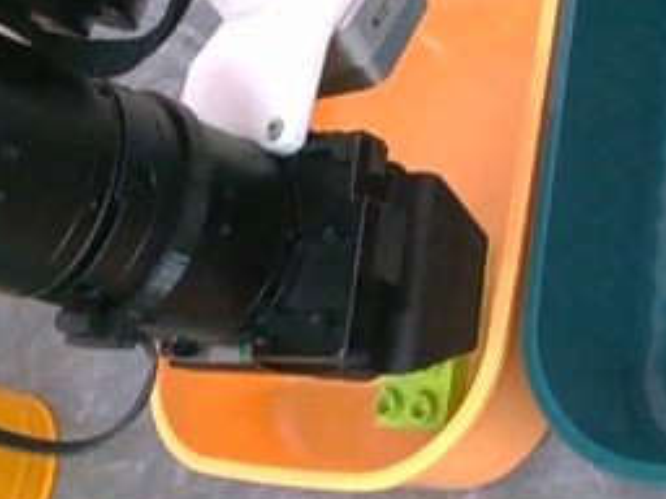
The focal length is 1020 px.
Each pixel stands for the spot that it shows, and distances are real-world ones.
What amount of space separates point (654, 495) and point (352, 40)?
0.565ft

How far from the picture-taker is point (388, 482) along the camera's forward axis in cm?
30.9

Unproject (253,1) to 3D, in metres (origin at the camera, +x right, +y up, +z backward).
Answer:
(-0.023, 0.073, -0.310)

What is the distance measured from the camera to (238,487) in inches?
17.46

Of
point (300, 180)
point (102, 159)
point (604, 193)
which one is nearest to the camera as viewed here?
point (102, 159)

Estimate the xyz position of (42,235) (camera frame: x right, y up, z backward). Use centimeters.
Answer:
(-6.2, 0.3, -22.4)

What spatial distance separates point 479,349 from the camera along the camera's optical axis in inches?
13.56

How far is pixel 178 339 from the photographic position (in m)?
0.294

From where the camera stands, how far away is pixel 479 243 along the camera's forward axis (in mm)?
306

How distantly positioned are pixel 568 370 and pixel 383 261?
7.3 cm

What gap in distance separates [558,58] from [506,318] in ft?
0.287

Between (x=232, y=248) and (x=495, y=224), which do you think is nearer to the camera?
(x=232, y=248)

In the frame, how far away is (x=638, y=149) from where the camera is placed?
346mm

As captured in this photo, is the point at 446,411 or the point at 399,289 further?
the point at 446,411

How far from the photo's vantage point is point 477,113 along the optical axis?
0.425 m

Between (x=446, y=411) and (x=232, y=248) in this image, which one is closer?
(x=232, y=248)

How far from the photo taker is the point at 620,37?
344 mm

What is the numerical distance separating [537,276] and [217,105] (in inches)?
4.17

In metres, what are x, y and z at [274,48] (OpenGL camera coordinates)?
(-0.016, 0.057, -0.296)

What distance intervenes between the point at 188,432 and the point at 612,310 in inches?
6.48

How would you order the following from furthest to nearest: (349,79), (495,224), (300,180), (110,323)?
1. (495,224)
2. (349,79)
3. (300,180)
4. (110,323)

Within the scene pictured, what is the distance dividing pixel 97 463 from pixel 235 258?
29.3cm

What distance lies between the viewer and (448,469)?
1.030 ft
